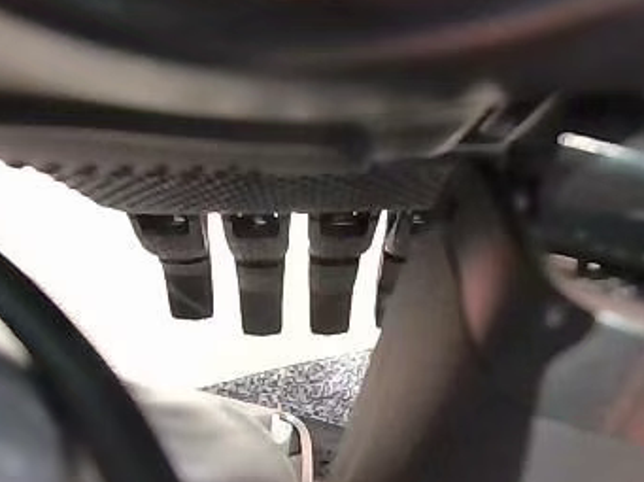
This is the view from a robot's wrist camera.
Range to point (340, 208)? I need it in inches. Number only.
3.7
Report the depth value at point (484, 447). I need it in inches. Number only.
2.3
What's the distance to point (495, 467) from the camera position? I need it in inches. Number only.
2.3
